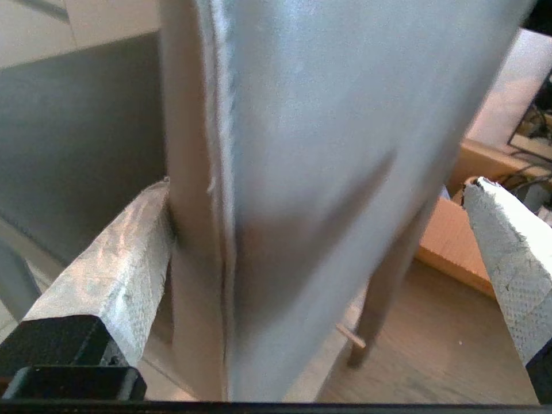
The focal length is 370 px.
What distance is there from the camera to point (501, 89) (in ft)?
3.08

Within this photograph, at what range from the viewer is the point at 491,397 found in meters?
0.77

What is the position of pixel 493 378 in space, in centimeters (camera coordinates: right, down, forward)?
(49.1, 38.7, 80.7)

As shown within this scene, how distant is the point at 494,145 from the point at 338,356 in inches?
28.08

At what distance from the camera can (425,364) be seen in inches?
32.18

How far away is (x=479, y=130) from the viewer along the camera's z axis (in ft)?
3.32

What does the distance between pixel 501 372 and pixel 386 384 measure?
0.926 ft

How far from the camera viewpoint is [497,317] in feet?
3.04

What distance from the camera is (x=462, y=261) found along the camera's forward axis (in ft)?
2.68

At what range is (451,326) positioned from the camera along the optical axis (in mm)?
896

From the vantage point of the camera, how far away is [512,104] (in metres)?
0.95

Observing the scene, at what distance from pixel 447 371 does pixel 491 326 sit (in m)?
0.20

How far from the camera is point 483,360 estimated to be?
0.83m

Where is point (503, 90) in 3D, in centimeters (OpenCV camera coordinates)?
(59.5, -30.4, 94.4)

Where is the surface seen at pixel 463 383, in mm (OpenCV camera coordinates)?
(414, 389, 792)

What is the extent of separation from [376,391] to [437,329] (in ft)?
0.78
